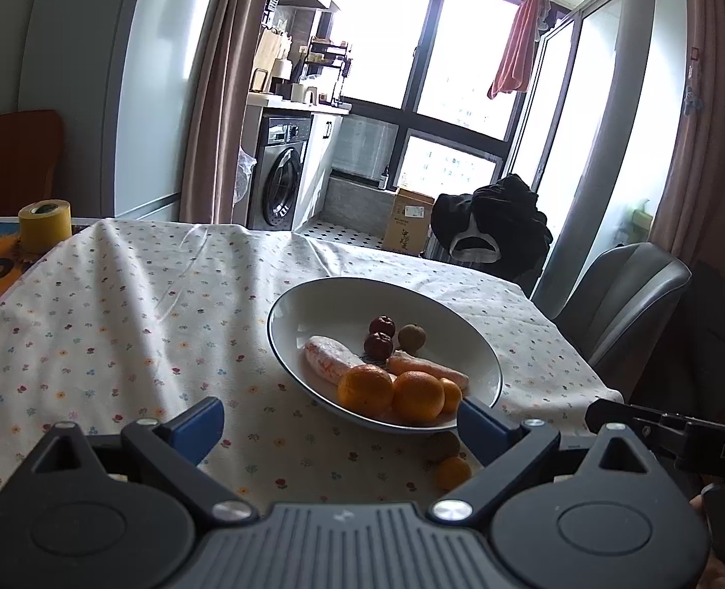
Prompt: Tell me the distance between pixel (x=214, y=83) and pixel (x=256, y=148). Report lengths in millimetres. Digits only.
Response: 515

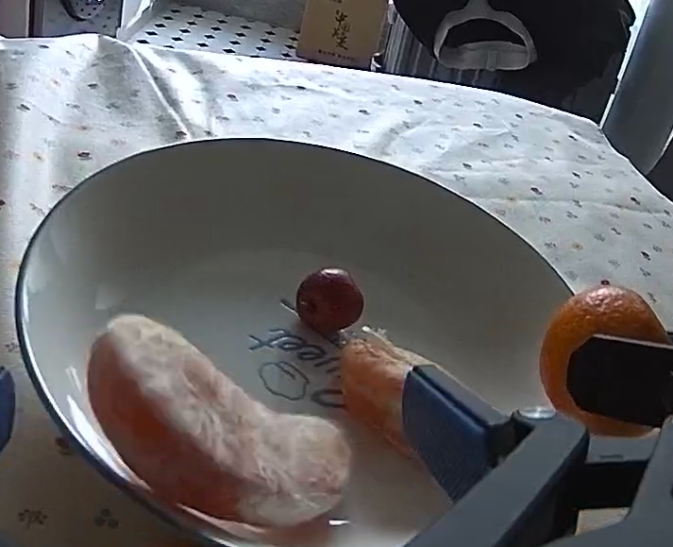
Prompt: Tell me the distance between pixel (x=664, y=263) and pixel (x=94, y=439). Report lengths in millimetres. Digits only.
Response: 346

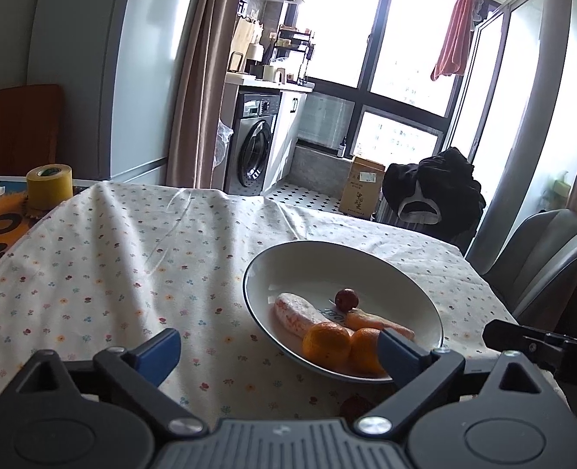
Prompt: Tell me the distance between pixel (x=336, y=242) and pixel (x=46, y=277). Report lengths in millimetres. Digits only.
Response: 397

